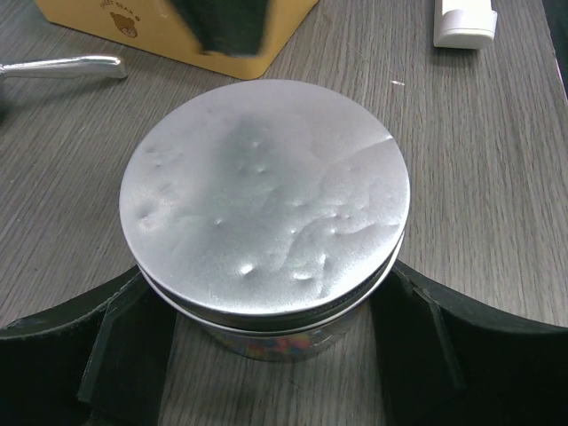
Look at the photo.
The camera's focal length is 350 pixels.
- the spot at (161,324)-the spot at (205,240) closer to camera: the spot at (205,240)
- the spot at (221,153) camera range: 4.0 in
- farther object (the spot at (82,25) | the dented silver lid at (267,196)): the spot at (82,25)
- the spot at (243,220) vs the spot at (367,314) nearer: the spot at (243,220)
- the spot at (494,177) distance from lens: 6.9 in
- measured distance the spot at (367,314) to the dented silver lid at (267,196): 3.1 in
